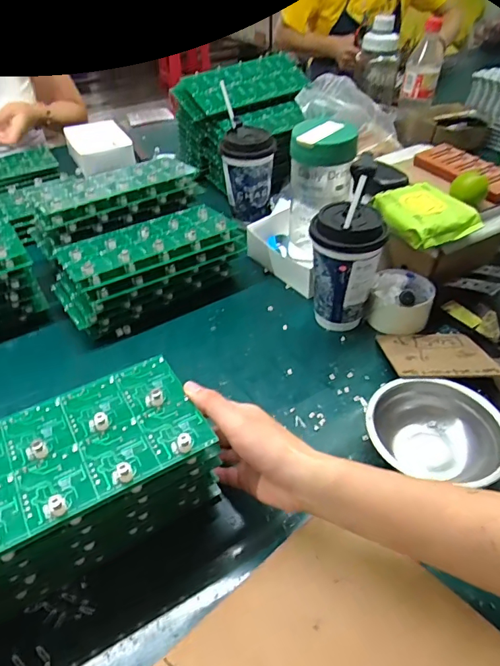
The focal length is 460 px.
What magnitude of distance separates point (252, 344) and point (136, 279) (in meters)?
0.17

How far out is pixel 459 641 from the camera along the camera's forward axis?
322mm

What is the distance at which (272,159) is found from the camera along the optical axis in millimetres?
769

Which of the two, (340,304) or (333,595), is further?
(340,304)

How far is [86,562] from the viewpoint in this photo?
378mm

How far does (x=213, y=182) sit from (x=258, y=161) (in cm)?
21.8

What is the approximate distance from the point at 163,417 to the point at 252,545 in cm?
15.5

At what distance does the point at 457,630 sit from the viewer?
32.7 cm

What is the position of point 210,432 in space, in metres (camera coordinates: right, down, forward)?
(-0.030, 0.075, 0.352)

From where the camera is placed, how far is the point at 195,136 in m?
0.94

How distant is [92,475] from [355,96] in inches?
32.99

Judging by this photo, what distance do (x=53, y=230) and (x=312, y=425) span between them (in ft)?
1.42

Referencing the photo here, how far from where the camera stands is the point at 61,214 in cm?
62.6

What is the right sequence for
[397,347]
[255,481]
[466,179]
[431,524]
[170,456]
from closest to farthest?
[431,524]
[170,456]
[255,481]
[397,347]
[466,179]

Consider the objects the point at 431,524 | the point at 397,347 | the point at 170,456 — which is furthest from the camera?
the point at 397,347

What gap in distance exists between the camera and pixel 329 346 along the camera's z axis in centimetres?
59.7

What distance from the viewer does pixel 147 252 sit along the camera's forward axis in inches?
23.44

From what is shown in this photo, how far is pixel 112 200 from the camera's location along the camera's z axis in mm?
661

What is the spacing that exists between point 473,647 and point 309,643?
11.2 cm

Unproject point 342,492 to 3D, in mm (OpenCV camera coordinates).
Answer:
(64, 110, 321)

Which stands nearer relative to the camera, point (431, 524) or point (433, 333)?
point (431, 524)

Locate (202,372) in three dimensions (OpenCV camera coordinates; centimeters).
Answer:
(-5.8, 4.9, 57.4)

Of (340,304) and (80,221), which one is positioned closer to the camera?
(340,304)
